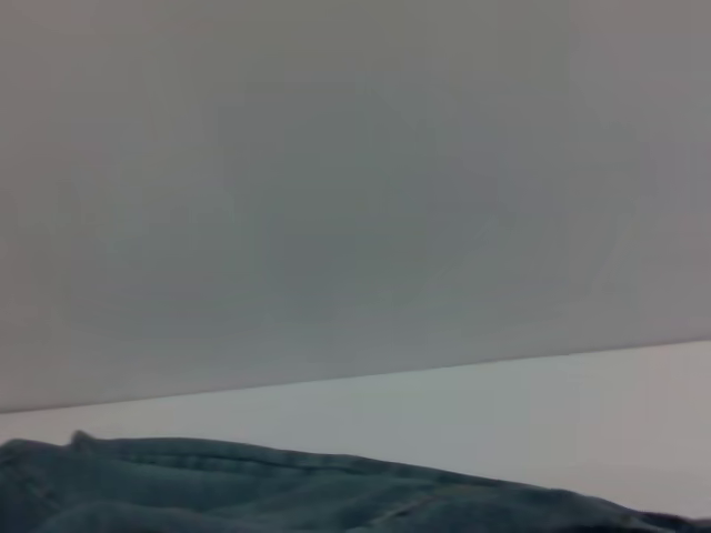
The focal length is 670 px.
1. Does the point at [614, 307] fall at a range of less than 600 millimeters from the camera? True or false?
True.
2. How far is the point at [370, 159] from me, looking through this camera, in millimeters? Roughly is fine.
366 millimeters.
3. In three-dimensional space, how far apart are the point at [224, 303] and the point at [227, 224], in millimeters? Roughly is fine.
66 millimeters.
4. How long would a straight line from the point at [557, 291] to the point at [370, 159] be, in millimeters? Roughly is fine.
125 millimeters.
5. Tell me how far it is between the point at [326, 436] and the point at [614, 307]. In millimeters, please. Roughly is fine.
183 millimeters.
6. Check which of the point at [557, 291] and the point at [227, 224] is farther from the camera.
The point at [227, 224].
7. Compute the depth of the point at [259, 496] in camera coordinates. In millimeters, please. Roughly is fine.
361 millimeters.
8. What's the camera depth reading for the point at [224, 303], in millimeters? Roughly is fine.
467 millimeters.
